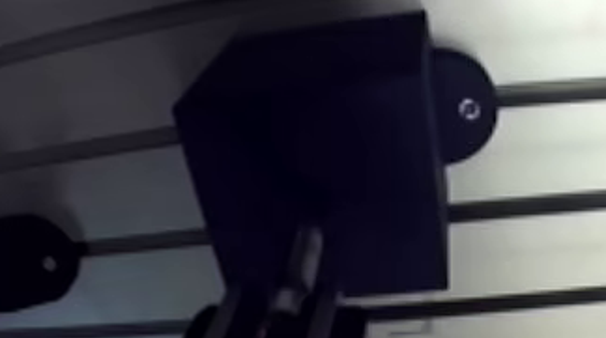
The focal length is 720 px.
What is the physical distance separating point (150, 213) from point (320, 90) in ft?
0.461

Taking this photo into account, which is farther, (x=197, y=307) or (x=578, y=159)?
(x=197, y=307)

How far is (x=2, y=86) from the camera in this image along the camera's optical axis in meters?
0.298

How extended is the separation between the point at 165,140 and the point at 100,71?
1.64 inches

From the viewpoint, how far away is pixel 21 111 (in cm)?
30.2

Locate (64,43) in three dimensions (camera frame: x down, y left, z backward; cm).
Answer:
(-5.4, 10.2, -29.0)

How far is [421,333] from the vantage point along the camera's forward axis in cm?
32.4

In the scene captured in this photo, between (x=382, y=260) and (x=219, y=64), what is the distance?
0.086 m

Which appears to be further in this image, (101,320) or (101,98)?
(101,320)

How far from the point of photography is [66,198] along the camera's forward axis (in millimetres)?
320

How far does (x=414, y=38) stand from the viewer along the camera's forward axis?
0.741 feet

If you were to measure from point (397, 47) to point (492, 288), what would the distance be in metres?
0.137

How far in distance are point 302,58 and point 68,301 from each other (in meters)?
0.198

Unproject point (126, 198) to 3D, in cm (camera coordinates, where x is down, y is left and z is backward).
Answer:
(1.2, 7.9, -31.5)

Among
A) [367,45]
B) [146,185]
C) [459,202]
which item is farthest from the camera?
[146,185]

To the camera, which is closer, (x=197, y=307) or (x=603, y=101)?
(x=603, y=101)

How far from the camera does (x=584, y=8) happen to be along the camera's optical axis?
0.243 meters

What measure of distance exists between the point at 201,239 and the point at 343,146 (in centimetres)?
13.6

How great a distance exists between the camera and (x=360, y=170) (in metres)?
0.212

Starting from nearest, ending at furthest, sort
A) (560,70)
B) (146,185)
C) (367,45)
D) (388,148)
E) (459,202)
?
(388,148) < (367,45) < (560,70) < (459,202) < (146,185)

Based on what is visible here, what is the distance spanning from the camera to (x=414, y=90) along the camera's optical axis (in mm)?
198

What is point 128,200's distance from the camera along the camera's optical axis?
31.6 cm

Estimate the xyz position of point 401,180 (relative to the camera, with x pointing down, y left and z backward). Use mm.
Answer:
(3, -29, -211)
